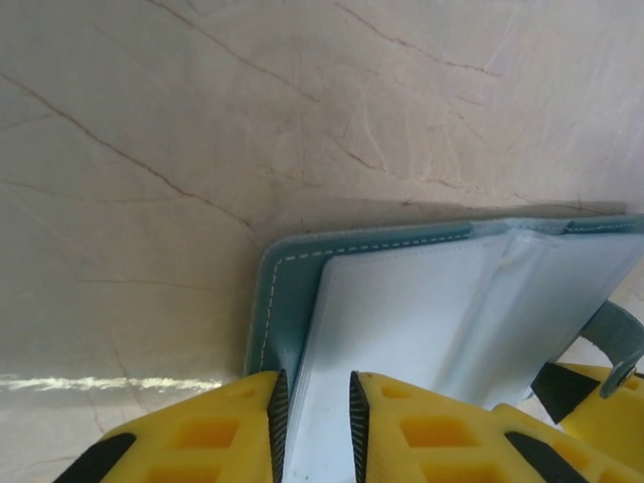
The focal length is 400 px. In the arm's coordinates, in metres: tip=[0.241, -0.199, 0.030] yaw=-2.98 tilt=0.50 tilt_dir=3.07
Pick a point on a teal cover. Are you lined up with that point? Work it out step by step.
Teal cover: at (287, 292)
Spot straight below the gripper: (308, 375)
Gap right in the image ≈ -0.004 m
Gap up in the image ≈ 0.027 m
Image right, in the arm's axes = (cos(yaw), sin(yaw)) = (cos(-2.98), sin(-2.98)) = (-0.987, -0.161)
Image up, in the arm's axes = (-sin(yaw), cos(yaw)) = (0.161, -0.987)
Move = gap right * image right + gap up * image up = -0.004 * (-0.987, -0.161) + 0.027 * (0.161, -0.987) = (0.008, -0.026) m
Goal = tip + move = (0.241, -0.199) + (0.008, -0.026) = (0.249, -0.225) m
Distance to move = sqrt(0.008^2 + (-0.026)^2) = 0.027 m
Lined up (within 0.02 m)? 0.027 >= 0.02, so no
